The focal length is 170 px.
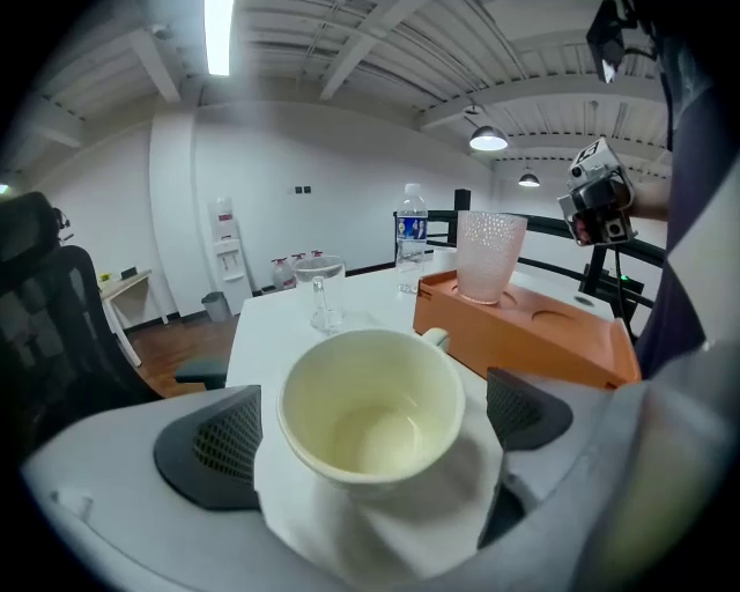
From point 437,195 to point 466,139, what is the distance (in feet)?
5.90

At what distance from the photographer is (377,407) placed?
0.397ft

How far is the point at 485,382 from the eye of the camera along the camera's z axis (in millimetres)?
158

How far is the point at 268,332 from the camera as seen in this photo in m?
0.25

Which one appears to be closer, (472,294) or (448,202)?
(472,294)

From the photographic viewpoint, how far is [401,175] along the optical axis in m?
2.69

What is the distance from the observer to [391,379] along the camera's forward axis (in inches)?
4.49

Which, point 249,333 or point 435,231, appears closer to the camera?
point 249,333

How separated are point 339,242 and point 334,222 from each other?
0.990 feet

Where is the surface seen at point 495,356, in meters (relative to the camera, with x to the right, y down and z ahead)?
(0.118, 0.064, 0.147)

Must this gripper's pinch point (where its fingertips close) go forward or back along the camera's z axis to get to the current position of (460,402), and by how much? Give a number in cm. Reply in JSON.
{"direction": "back", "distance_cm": 4.3}

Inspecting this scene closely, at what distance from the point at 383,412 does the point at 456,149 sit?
4.79 metres

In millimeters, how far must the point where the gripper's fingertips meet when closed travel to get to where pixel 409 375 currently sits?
15

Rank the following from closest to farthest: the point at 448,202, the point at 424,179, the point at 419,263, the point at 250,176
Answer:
the point at 419,263 < the point at 250,176 < the point at 424,179 < the point at 448,202

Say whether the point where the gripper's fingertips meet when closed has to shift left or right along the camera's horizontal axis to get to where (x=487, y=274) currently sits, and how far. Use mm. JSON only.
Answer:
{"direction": "right", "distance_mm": 107}

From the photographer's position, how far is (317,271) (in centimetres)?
21.7

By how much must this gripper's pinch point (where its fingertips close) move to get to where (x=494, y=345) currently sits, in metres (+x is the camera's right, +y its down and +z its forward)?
(0.107, -0.002, 0.037)

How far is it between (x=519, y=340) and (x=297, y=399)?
172 millimetres

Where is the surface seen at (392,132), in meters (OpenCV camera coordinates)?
(0.295, -2.697, 2.338)

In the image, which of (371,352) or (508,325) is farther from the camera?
(508,325)

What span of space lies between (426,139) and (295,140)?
2.41 metres

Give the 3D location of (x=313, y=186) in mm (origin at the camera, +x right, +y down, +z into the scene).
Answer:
(-842, -1451, 2129)

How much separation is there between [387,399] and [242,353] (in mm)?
211

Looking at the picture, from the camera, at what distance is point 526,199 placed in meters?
3.54

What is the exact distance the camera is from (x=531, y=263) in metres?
0.72

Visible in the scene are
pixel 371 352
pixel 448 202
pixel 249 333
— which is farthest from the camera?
pixel 448 202

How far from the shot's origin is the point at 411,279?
1.227ft
